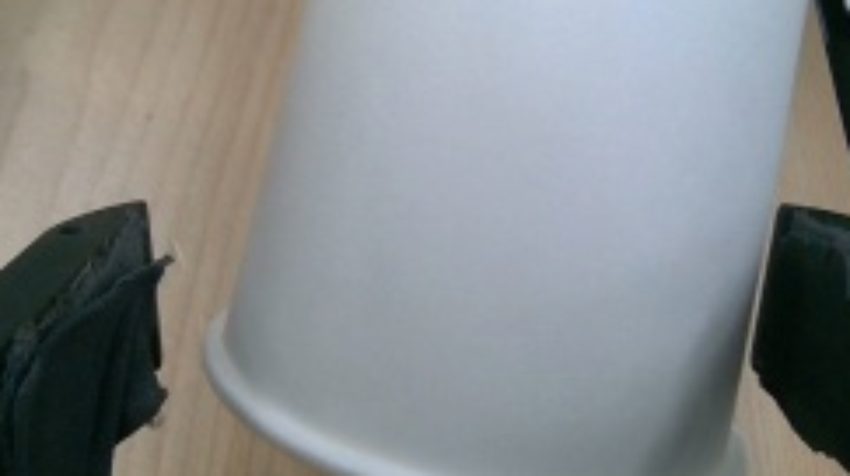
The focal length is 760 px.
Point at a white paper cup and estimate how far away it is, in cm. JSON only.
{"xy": [477, 341], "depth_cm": 6.6}
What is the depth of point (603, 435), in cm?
6.8
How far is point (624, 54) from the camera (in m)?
0.07
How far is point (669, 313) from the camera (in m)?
0.07
